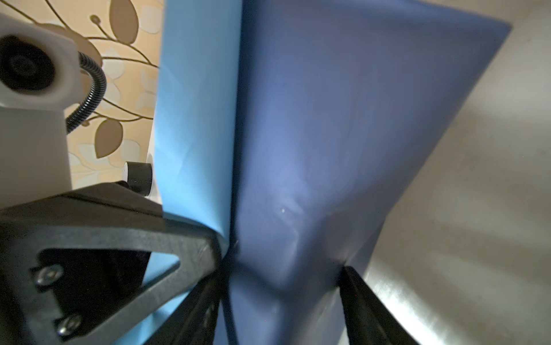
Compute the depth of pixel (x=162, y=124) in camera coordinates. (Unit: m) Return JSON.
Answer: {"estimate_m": 0.066}
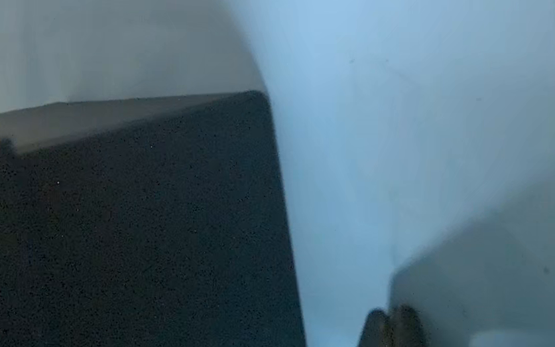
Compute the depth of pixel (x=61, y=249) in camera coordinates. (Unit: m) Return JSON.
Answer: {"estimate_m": 0.090}
